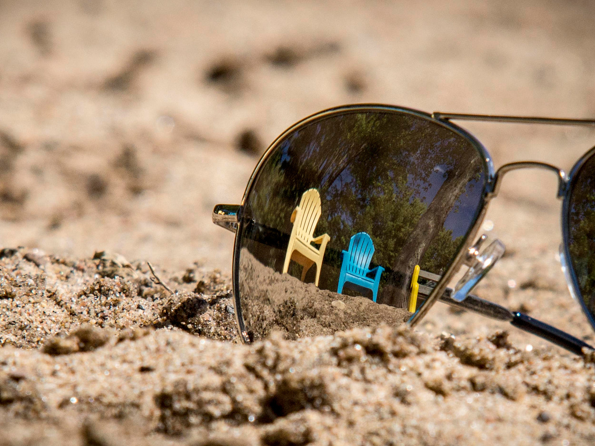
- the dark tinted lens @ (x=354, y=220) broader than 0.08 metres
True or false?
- false
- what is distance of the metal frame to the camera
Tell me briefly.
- 0.134 metres, roughly.
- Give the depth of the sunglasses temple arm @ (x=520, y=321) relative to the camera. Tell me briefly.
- The depth is 0.147 metres.
